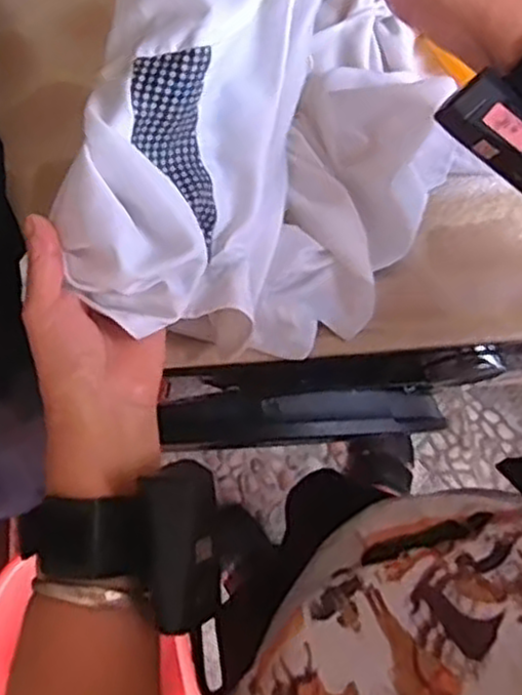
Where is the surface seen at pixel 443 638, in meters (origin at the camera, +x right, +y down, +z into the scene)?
(0.067, 0.105, 0.335)

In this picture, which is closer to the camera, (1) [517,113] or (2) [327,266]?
(1) [517,113]

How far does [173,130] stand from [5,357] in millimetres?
180

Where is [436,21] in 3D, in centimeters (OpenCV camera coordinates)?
(9.7, -17.9, 39.0)

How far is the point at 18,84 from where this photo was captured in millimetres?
516

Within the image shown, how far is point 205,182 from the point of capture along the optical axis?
436 mm

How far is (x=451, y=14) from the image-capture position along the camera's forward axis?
1.250 feet

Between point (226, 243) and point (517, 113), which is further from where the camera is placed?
point (226, 243)

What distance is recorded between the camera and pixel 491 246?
1.729ft

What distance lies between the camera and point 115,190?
0.39 metres

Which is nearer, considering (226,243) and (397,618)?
(397,618)

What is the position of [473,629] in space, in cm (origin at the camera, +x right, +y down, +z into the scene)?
(7.5, 9.8, 32.1)

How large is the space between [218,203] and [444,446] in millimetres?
1070

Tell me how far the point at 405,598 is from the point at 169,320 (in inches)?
6.47

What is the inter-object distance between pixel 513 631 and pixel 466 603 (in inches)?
0.97

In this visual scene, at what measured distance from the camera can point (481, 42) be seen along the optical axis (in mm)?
382

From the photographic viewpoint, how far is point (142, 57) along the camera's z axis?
0.39 metres

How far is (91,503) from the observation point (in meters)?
0.38

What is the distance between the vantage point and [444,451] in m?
1.43

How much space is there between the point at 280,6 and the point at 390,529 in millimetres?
312

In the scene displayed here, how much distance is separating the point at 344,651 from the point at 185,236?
7.84 inches
